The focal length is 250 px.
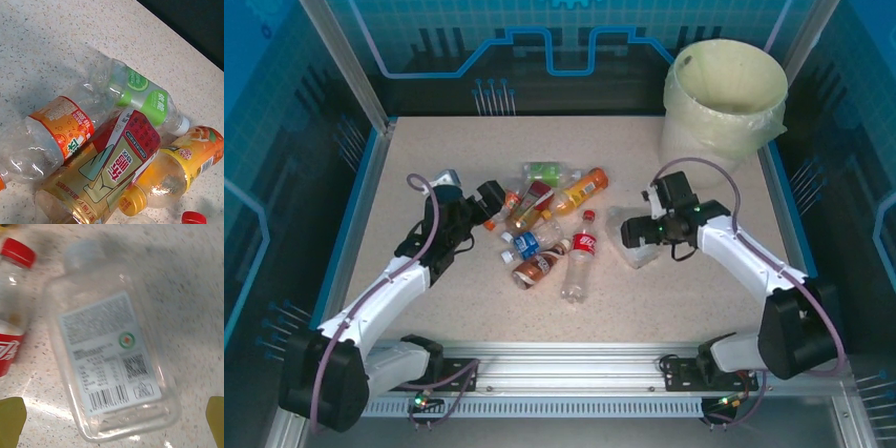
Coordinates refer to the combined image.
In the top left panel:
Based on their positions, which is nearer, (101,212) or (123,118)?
(101,212)

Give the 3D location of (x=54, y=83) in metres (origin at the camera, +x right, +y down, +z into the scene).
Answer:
(-0.071, -0.036, 0.303)

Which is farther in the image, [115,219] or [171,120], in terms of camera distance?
[171,120]

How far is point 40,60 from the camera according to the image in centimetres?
29.9

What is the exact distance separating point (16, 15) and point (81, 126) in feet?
0.571

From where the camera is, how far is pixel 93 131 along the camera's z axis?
24.9 cm

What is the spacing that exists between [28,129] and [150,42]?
1.068ft

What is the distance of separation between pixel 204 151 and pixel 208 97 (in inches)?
8.77

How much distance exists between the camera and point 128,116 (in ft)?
0.906

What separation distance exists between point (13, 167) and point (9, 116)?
6.7 cm

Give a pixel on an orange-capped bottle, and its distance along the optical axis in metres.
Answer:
(44, 142), 0.216 metres

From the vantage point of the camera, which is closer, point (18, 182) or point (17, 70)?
point (18, 182)

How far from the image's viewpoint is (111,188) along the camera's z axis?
227 millimetres

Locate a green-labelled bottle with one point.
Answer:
[140,91]

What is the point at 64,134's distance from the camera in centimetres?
22.6

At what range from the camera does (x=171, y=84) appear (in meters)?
0.465

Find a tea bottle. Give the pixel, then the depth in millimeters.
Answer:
[99, 183], 221 millimeters

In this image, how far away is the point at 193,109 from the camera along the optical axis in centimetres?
48.4

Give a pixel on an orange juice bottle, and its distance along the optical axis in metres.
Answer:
[178,164], 0.307 metres

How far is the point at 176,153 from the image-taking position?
0.318 m

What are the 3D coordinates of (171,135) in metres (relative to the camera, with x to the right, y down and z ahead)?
(0.088, 0.035, 0.374)
